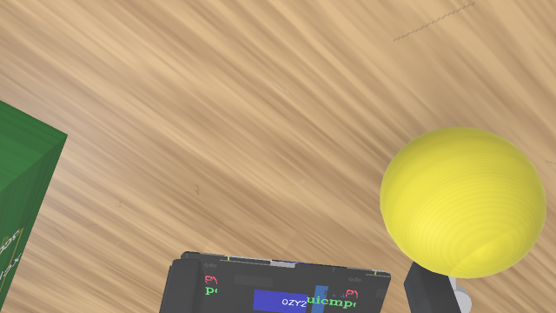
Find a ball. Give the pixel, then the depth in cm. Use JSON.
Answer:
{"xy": [463, 202], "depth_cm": 9.1}

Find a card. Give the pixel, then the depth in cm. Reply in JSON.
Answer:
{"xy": [287, 286], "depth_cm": 16.1}

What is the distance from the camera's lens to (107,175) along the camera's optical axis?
0.139 m

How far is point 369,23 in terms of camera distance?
0.357ft

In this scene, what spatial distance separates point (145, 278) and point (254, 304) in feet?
0.159

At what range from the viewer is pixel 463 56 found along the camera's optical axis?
0.368ft

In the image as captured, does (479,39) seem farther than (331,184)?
No

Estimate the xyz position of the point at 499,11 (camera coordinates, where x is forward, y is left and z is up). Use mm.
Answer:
(106, -61, 40)

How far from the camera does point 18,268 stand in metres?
0.165

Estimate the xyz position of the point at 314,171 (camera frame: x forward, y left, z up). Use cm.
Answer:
(13.4, -1.3, -0.5)

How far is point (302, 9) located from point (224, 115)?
4.1cm

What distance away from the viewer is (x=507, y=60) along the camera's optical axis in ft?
0.367

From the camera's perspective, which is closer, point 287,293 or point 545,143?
point 545,143

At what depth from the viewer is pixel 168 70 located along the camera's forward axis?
119 mm

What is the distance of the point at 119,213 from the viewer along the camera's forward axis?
0.484 ft

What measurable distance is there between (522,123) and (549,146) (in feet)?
0.044

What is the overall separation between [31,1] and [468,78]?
13.0 cm

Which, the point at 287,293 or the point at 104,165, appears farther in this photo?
the point at 287,293

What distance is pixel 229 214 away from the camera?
0.476ft
